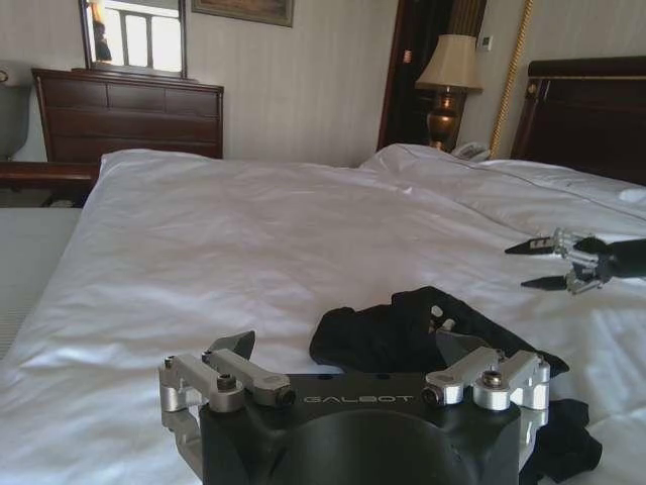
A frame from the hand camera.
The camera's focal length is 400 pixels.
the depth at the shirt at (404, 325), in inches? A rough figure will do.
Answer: 19 inches
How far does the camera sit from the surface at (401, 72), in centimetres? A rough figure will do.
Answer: 356 centimetres
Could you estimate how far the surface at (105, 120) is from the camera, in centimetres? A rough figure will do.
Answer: 262 centimetres
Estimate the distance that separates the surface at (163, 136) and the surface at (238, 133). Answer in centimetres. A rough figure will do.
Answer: 77 centimetres
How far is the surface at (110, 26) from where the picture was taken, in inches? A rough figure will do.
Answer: 110 inches
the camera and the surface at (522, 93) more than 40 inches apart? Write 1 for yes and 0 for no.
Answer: 1
